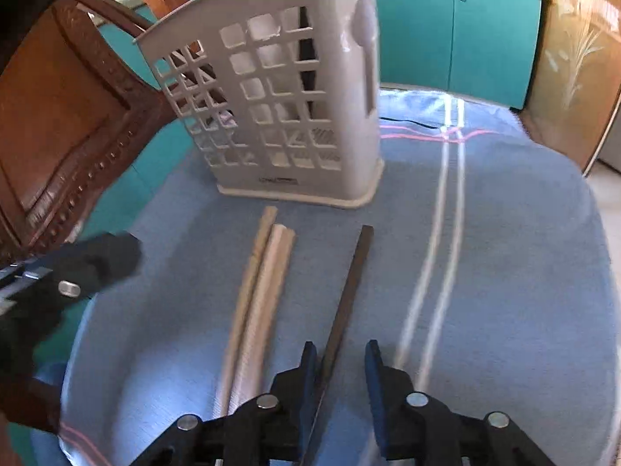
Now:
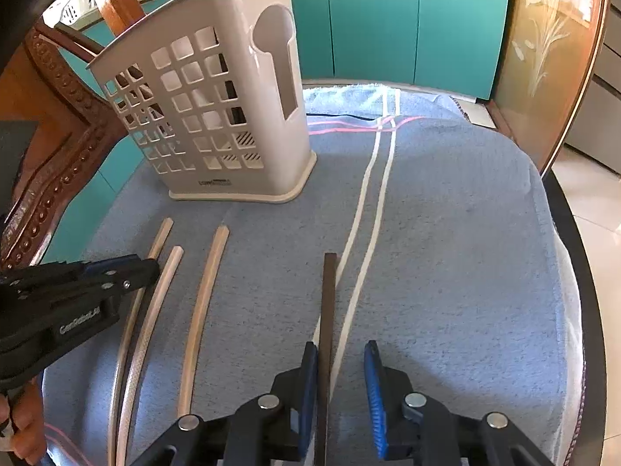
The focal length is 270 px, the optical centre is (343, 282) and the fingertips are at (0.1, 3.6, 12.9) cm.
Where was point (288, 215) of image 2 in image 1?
[362, 224]
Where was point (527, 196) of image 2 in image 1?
[588, 222]
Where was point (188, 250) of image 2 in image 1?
[248, 252]
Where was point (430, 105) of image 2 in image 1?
[493, 119]
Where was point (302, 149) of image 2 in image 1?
[375, 153]
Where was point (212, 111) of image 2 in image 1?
[289, 102]
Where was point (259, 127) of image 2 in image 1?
[343, 125]
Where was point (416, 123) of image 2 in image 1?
[485, 137]
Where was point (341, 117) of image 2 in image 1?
[404, 123]
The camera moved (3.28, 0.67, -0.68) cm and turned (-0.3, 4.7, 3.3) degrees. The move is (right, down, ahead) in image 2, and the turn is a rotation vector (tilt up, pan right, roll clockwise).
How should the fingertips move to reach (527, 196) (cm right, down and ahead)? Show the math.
In image 1: (588, 222)
Lens distortion: too large to triangulate
Estimated depth ≈ 15.5 cm
Right of the camera ≈ 13.4 cm
Down from the camera ≈ -6.3 cm
From the fingertips = (right, down, depth) - fingertips = (13.4, -6.3, 15.5) - (0.1, 3.6, 12.9) = (13.3, -9.9, 2.6) cm
Would the fingertips close on that exact spot? no
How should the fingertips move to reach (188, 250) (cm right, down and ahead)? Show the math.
In image 1: (248, 252)
Lens distortion: too large to triangulate
Estimated depth ≈ 16.7 cm
Right of the camera ≈ -11.0 cm
Down from the camera ≈ -2.3 cm
From the fingertips = (right, down, depth) - fingertips = (-11.0, -2.3, 16.7) - (0.1, 3.6, 12.9) = (-11.1, -5.9, 3.8) cm
Would the fingertips close on that exact spot? no
